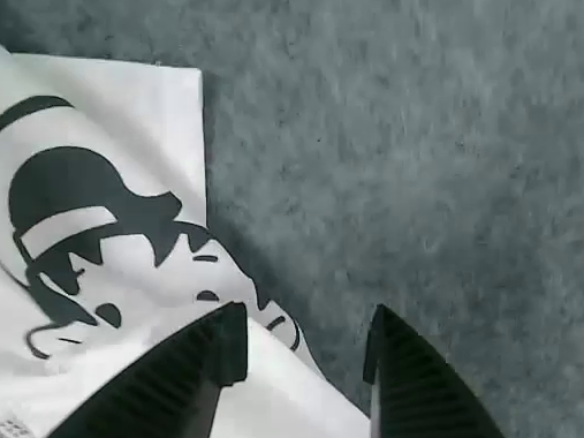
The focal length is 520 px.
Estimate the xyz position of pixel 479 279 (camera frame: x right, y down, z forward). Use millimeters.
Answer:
(85, 27, 236)

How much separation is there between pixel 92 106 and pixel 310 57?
0.08 m

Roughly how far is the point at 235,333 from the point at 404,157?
0.410ft

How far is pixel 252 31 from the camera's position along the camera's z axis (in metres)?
0.20

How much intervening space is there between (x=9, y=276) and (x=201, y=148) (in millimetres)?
82

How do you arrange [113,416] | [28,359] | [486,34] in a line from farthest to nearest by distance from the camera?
1. [486,34]
2. [28,359]
3. [113,416]

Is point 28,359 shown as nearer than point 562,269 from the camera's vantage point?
Yes

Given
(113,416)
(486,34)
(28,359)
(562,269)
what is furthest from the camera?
(562,269)

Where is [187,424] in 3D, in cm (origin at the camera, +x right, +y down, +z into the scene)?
(-1.9, 3.7, 9.2)

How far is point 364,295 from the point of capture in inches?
9.00

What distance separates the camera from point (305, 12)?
0.20 metres

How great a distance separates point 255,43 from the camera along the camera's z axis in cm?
20.1

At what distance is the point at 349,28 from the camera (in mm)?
205

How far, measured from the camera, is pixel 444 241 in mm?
229

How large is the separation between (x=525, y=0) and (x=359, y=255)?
12.2 cm

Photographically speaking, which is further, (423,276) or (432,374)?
(423,276)

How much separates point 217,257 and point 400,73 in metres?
0.10

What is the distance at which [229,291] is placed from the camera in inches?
7.71

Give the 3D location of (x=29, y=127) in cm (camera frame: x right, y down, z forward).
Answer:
(-8.7, -3.0, 17.3)

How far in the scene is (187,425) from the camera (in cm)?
9.2

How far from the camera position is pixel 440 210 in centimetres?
22.6

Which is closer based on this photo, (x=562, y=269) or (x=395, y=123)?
(x=395, y=123)

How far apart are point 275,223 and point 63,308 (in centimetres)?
8.7
